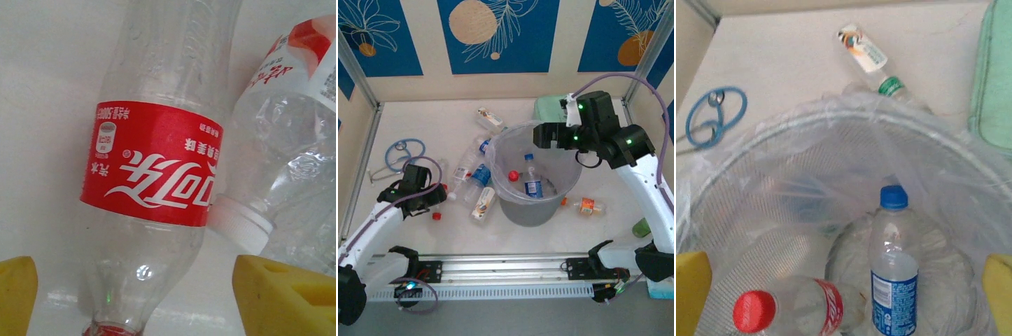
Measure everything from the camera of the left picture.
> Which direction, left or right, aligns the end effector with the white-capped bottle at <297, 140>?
right
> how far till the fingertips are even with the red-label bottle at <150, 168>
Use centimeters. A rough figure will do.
3
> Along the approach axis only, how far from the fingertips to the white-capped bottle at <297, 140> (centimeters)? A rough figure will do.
5
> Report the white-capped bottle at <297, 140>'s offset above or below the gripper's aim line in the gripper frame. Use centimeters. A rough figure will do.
3 up
